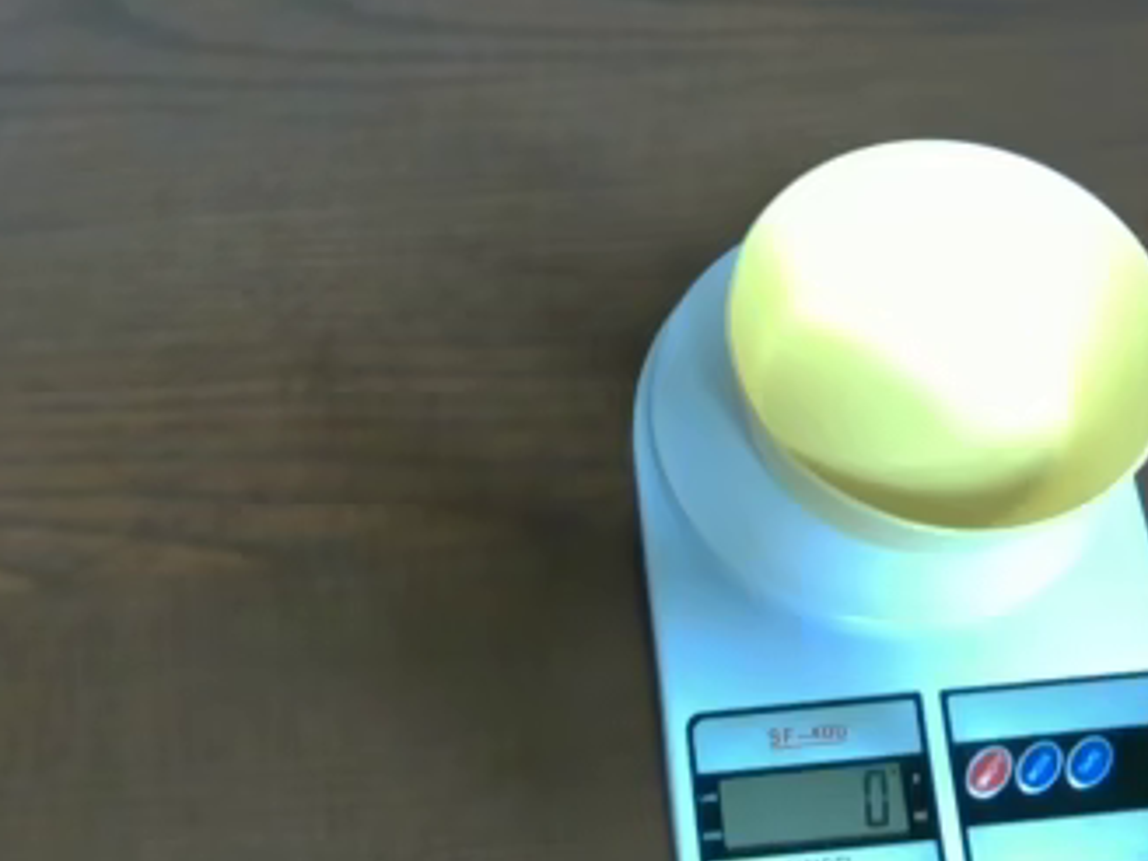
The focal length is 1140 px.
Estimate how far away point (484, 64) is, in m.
0.439
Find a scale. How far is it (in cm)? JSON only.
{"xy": [939, 764], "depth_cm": 32.2}
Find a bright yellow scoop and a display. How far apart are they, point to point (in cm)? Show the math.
Bright yellow scoop: at (946, 309), depth: about 34.0 cm
Display: at (838, 803), depth: about 32.0 cm
Difference across the image: about 14.8 cm
Depth difference = 34.0 - 32.0 = 2.0 cm
Total distance = sqrt(difference across the image^2 + depth difference^2) = sqrt(14.8^2 + 2.0^2) = 14.9 cm
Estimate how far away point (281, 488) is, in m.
0.378
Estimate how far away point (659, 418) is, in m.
0.342
